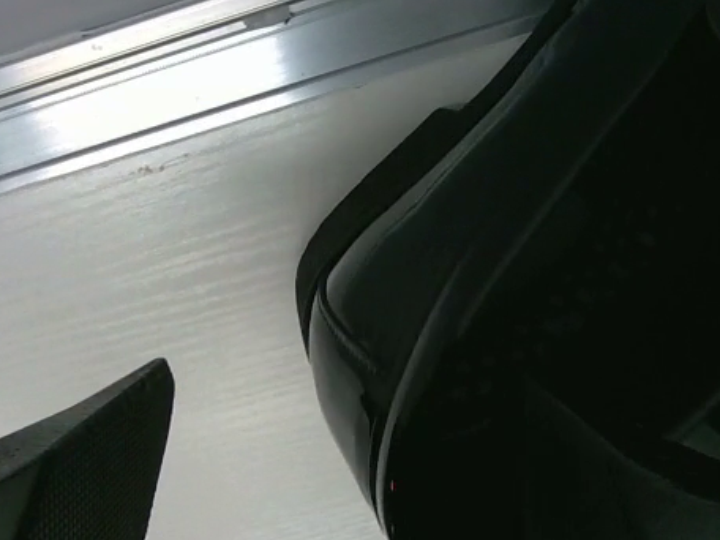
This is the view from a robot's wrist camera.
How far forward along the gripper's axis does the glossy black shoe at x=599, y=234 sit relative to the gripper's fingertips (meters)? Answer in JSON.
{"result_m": 0.07}
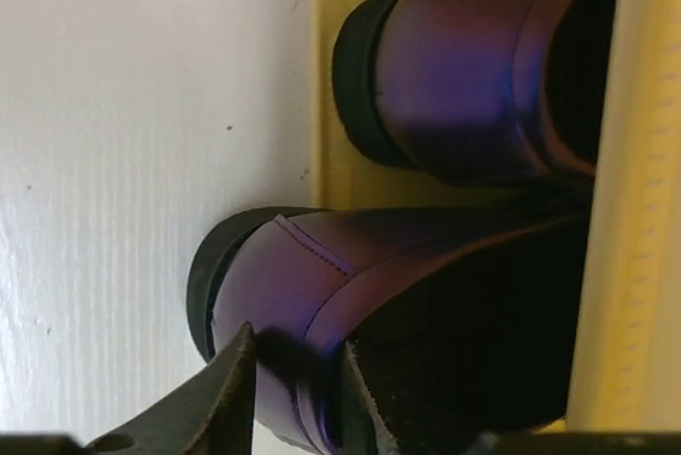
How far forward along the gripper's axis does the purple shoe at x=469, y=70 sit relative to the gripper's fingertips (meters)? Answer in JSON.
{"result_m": 0.06}
